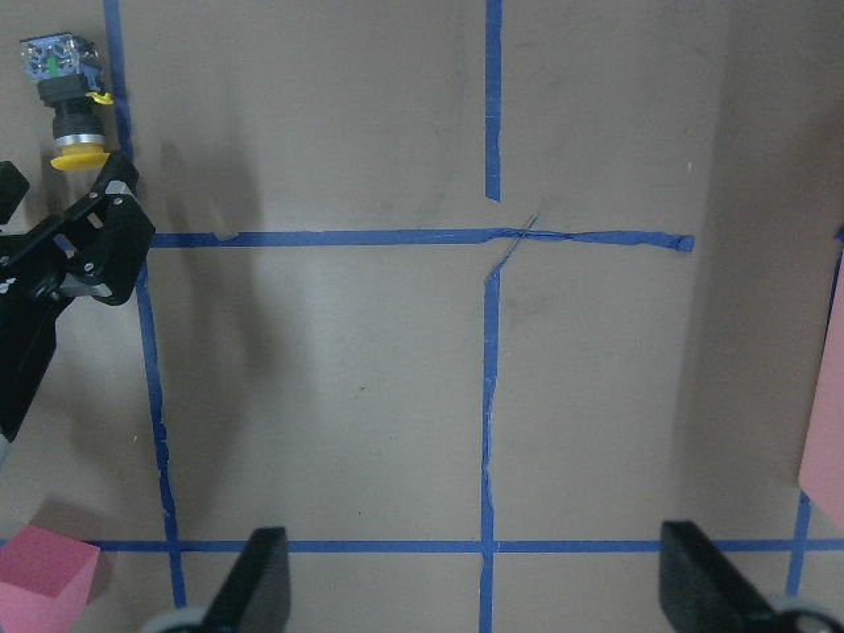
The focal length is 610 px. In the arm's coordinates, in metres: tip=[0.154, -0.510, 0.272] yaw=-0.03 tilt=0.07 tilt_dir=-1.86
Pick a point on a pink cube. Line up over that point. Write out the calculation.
Pink cube: pixel (48, 567)
Going straight down, the gripper lands at: (451, 335)
Gap right in the image: about -0.292 m
Gap up in the image: about -0.157 m
Image right, in the arm's axes = (cos(yaw), sin(yaw)) = (cos(-0.03), sin(-0.03)) = (1.000, -0.030)
Image up, in the arm's axes = (-sin(yaw), cos(yaw)) = (0.030, 1.000)
Move = gap right * image right + gap up * image up = -0.292 * (1.000, -0.030) + (-0.157) * (0.030, 1.000) = (-0.297, -0.148) m
Target = tip + move = (0.154, -0.510) + (-0.297, -0.148) = (-0.143, -0.658) m
Length of the move = sqrt((-0.297)^2 + (-0.148)^2) = 0.332 m
Lined up before the move (within 0.02 m)? 0.332 >= 0.02, so no
